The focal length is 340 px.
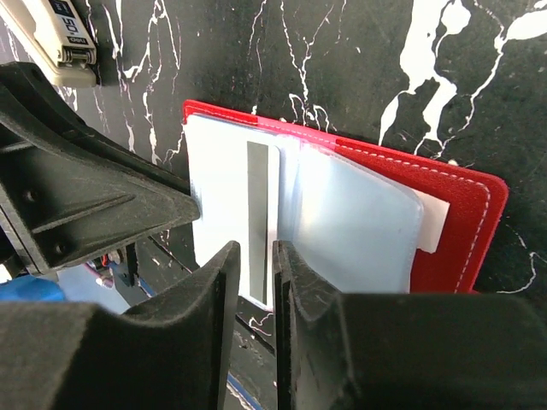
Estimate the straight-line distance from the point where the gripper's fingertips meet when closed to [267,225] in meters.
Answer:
0.01

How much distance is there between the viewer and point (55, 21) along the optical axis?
231 millimetres

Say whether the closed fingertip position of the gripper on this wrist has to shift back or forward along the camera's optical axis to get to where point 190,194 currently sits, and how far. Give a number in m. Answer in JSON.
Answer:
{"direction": "forward", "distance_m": 0.051}

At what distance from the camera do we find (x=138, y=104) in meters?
0.23

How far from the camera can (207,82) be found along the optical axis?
17.5 cm

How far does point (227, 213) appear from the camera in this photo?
0.573 feet

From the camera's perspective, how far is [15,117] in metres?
0.14

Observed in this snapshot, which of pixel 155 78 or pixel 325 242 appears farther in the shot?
pixel 155 78

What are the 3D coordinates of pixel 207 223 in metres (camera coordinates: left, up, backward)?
(0.038, -0.009, -0.190)

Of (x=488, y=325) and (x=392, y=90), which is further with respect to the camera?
(x=392, y=90)

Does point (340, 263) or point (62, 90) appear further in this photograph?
point (62, 90)

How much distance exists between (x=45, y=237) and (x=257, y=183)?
4.26 inches

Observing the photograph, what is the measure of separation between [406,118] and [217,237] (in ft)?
0.38

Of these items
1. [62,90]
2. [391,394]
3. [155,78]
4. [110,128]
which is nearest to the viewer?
[391,394]

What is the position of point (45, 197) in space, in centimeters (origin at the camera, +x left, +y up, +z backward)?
(11.2, 0.5, -16.4)

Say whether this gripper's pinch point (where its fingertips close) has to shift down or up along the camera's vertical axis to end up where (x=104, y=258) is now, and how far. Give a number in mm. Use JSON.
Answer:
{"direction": "down", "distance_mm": 39}

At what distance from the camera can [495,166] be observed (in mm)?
99

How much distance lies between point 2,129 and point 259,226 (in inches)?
4.80

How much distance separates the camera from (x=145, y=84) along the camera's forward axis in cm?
21.6

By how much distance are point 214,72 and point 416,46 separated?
10.1cm

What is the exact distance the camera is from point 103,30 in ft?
0.77

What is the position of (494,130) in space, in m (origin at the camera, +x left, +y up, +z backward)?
(-0.064, 0.023, -0.096)

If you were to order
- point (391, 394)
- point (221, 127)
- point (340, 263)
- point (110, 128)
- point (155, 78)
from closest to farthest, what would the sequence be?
point (391, 394) → point (340, 263) → point (221, 127) → point (155, 78) → point (110, 128)

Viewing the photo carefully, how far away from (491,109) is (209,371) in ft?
0.34

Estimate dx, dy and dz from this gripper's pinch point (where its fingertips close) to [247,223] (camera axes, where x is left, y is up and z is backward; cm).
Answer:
(0.5, 0.9, -1.8)

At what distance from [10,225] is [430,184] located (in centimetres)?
17.8

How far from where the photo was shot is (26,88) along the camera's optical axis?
6.67 inches
